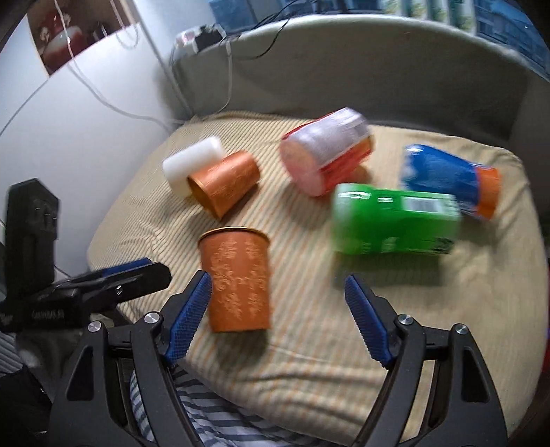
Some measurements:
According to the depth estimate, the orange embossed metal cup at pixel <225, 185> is 25.3 centimeters from the camera.
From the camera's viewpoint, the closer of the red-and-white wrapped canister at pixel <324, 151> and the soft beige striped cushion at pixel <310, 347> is the soft beige striped cushion.
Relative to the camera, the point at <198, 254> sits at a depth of 26.2 centimeters.
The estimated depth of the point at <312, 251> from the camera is 22.3 centimeters.
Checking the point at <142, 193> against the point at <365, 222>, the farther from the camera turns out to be the point at <142, 193>.
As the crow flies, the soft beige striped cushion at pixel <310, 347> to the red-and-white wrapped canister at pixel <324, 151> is 18.7 centimeters.
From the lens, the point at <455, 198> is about 16.4 centimeters away.
